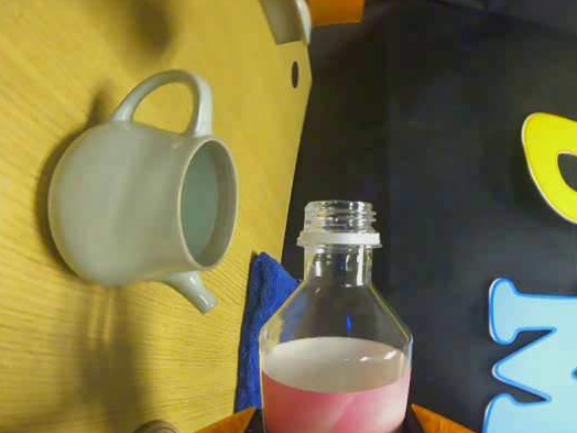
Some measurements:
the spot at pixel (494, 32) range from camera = 31.9 inches
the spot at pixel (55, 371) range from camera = 4.6 inches
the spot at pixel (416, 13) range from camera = 35.5 inches
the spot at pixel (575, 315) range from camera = 17.8 inches
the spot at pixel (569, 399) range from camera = 15.1 inches
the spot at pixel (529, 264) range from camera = 20.3 inches
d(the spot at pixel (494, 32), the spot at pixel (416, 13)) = 10.0 inches
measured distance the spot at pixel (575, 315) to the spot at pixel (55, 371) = 28.3 inches
